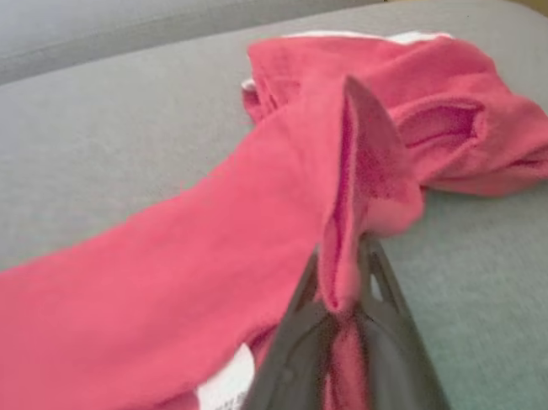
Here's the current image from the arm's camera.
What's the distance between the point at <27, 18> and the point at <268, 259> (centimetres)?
52.4 cm
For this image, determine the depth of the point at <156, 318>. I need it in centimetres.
16.8 cm
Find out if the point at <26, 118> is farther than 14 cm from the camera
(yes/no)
yes
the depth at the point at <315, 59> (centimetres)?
23.7 cm
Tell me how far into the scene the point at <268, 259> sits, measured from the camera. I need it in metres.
0.162 m
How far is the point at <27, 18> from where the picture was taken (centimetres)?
53.1 cm
